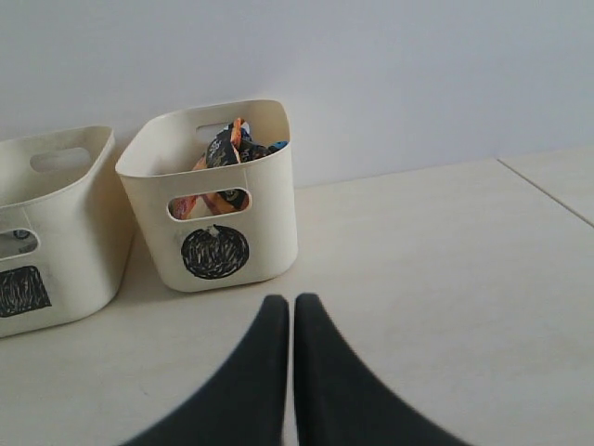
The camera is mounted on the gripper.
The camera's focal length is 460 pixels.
**Quick check: width of the circle bin @ (260, 215), in cm? Roughly is fine.**
16 cm

**Looking at this photo, what's the depth of the circle bin @ (260, 215), in cm? Roughly is fine.**
45 cm

